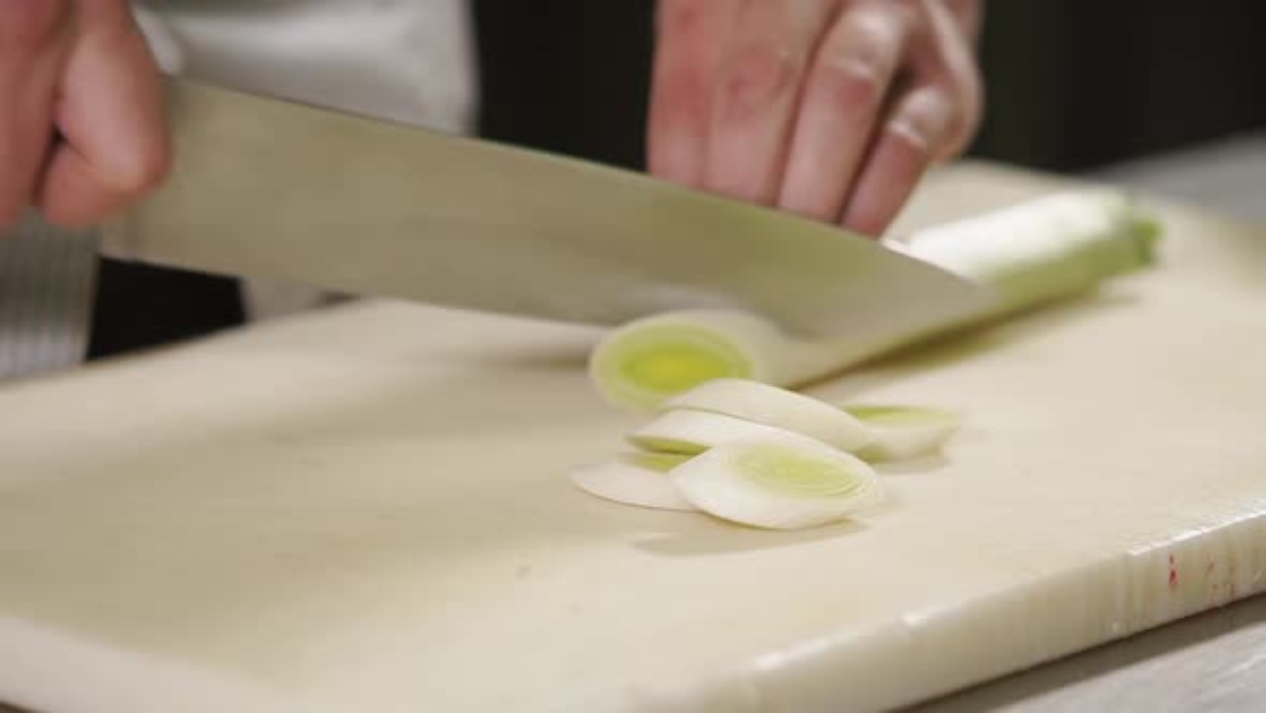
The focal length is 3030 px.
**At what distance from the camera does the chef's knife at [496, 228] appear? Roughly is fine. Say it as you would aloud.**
eighty centimetres

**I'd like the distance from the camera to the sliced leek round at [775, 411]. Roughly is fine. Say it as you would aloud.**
seventy-two centimetres

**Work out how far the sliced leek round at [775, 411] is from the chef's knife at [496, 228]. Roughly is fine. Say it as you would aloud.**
eleven centimetres

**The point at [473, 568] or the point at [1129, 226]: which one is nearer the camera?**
the point at [473, 568]

